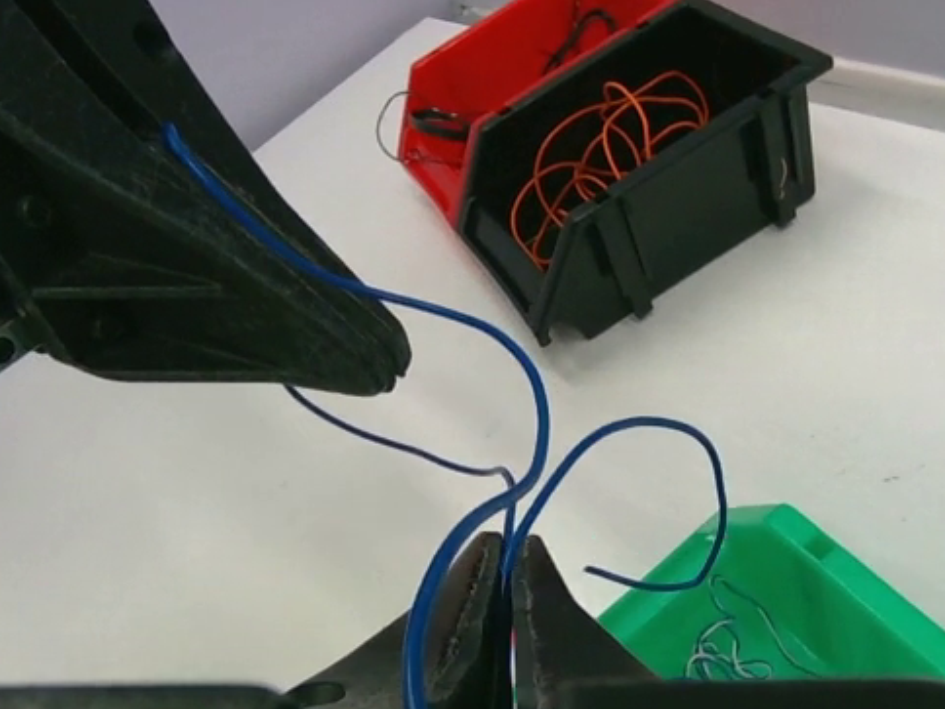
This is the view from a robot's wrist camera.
The real width of the adjoining black bin at (739,176) is roughly 13.0 centimetres.
The real-world length of the adjoining black bin at (739,176) comes to approximately 18.9 centimetres.
